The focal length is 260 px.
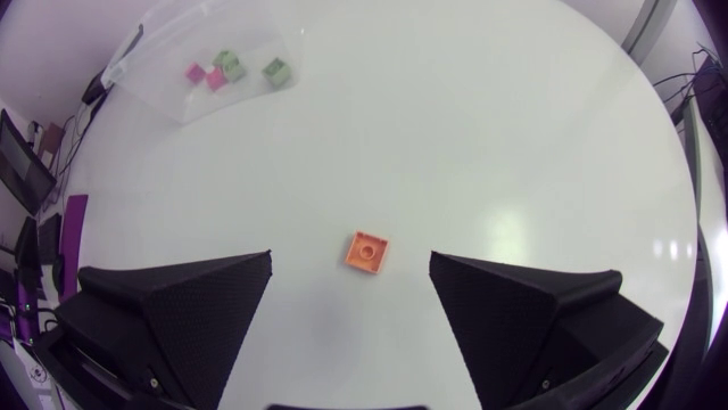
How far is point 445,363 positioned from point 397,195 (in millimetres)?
180

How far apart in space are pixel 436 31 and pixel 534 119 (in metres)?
0.201

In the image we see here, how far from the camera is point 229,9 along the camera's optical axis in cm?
18.9

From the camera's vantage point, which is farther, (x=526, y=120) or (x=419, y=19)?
(x=419, y=19)

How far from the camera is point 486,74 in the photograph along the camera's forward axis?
29.3 cm

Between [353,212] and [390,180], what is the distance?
0.169 feet

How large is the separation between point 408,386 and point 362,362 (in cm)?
5.4

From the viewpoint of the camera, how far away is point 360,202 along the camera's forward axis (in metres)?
0.268

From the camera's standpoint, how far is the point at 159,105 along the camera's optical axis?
304 mm

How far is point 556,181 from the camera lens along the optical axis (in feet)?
0.763

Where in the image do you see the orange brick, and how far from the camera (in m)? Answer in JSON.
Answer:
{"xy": [366, 251], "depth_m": 0.239}

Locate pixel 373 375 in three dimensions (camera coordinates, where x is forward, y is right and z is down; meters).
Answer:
(0.207, 0.019, 0.179)

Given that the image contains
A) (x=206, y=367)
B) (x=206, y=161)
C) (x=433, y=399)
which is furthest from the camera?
(x=206, y=161)

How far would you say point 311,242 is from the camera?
263 mm

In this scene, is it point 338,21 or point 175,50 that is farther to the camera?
point 338,21

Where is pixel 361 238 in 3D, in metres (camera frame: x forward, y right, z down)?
(0.242, 0.007, 0.044)

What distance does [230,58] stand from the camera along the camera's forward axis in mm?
264

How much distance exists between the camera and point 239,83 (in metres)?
0.313
